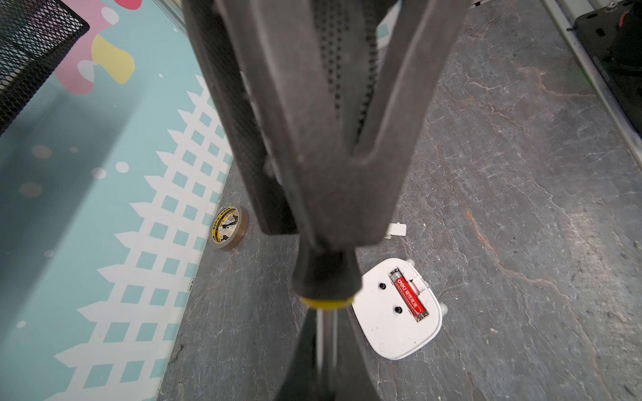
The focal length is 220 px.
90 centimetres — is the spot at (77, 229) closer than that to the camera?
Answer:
Yes.
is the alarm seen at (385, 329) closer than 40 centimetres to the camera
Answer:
Yes.
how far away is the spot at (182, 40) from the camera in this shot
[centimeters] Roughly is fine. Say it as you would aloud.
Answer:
Sixty-one centimetres.
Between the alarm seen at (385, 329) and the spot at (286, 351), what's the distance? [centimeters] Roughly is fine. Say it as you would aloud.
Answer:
Seventeen centimetres.
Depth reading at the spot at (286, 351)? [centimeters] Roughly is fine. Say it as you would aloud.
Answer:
Thirty-four centimetres.
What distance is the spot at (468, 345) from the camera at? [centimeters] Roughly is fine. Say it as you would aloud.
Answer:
Twenty-four centimetres.
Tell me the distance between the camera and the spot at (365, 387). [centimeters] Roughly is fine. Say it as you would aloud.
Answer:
Six centimetres.
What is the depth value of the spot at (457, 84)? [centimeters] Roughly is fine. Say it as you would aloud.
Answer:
Thirty-nine centimetres.
